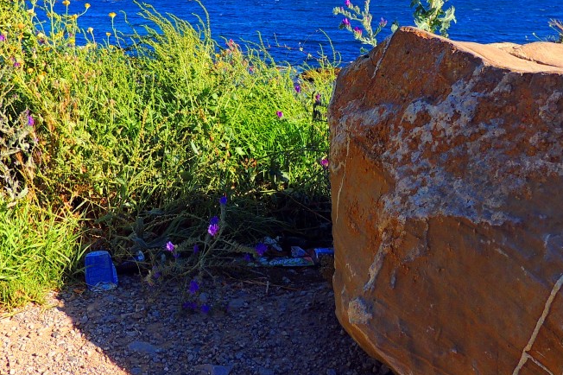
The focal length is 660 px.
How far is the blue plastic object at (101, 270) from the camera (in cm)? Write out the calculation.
Endpoints: (101, 250), (101, 289)
True span: about 22.0 cm
Span in the image = 289 - 250 = 39 px
Distance from the camera = focal length * true span / span in the image = 660 * 22.0 / 39 = 372.3 cm
